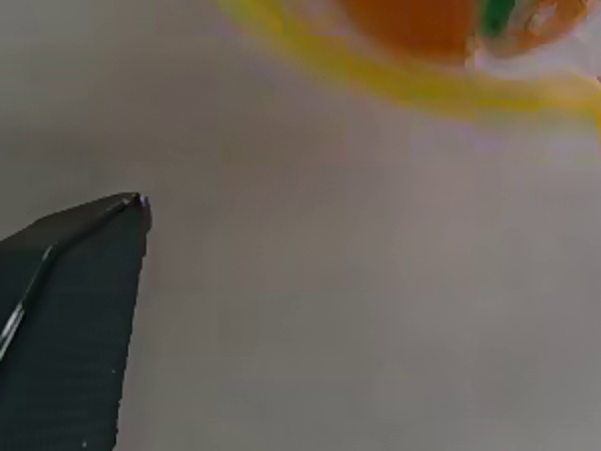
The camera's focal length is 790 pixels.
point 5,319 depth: 0.07 m
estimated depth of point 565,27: 0.11 m
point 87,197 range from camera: 0.10 m
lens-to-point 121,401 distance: 0.09 m
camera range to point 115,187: 0.10 m
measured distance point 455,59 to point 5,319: 0.07 m
